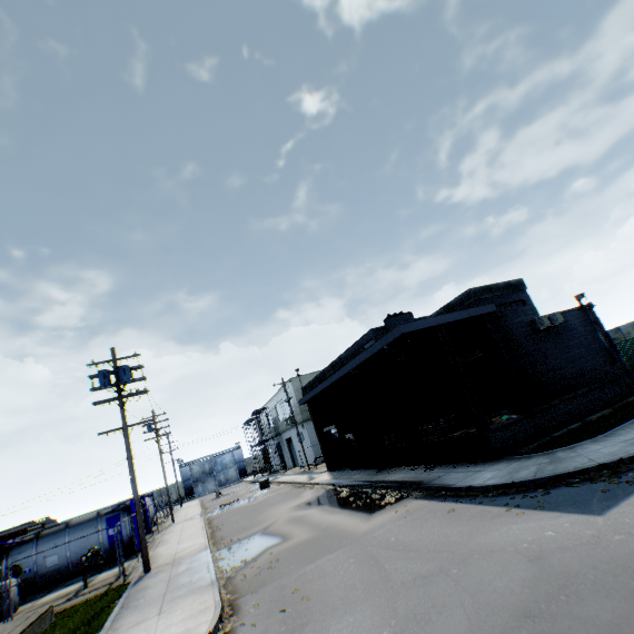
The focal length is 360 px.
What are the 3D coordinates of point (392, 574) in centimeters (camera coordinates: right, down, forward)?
(155, 535, 722)

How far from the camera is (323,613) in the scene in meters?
6.59

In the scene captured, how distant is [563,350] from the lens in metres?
17.9

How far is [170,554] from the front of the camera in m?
16.4

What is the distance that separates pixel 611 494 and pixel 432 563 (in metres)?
4.13

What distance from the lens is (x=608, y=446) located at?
10.1 m

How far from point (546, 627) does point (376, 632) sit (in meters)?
2.46

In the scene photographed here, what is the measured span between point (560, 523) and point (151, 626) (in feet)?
30.9

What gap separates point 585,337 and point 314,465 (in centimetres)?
2947

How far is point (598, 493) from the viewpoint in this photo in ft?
25.5

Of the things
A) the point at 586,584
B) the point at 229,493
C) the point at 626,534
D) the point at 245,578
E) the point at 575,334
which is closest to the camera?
the point at 586,584

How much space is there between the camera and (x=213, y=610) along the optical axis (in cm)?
799

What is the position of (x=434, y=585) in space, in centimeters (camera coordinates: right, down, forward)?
(209, 482, 624)

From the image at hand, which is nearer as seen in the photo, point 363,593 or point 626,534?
point 626,534

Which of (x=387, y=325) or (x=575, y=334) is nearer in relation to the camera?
(x=575, y=334)

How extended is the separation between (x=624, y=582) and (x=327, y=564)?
6429 mm

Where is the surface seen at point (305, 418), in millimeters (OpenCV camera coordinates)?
(-1332, 11667, 39923)

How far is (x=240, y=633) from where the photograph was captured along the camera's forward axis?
6891 mm

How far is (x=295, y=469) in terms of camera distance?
143 ft

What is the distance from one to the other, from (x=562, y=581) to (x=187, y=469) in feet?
229

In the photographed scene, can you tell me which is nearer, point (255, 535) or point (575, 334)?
point (255, 535)

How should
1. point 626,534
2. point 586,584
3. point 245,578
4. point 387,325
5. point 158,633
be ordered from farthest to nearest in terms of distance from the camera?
point 387,325, point 245,578, point 158,633, point 626,534, point 586,584

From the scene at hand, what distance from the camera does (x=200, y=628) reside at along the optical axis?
721 cm
